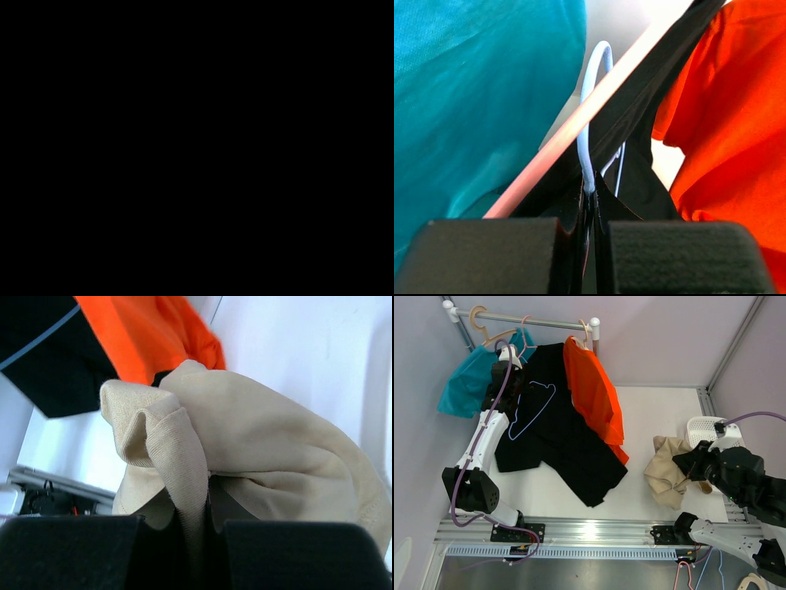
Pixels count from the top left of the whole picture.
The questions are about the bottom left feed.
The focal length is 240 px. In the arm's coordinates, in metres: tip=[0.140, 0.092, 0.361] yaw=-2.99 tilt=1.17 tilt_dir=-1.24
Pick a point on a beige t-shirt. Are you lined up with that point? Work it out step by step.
Beige t-shirt: pixel (263, 437)
Going straight down, the gripper lands at: (196, 471)
Offset right in the image ~ 0.041 m
Offset up in the image ~ 0.020 m
Image right, in the arm's axes = (cos(yaw), sin(yaw)) = (cos(-2.99), sin(-2.99)) = (-0.989, -0.151)
Image up, in the arm's axes = (-sin(yaw), cos(yaw)) = (0.151, -0.989)
Move = offset right * image right + offset up * image up = 0.041 * (-0.989, -0.151) + 0.020 * (0.151, -0.989) = (-0.038, -0.026) m
Goal = tip + move = (0.140, 0.092) + (-0.038, -0.026) = (0.102, 0.066) m
Length of the move = sqrt((-0.038)**2 + (-0.026)**2) = 0.046 m
Lined up (within 0.02 m)? 0.046 >= 0.02, so no
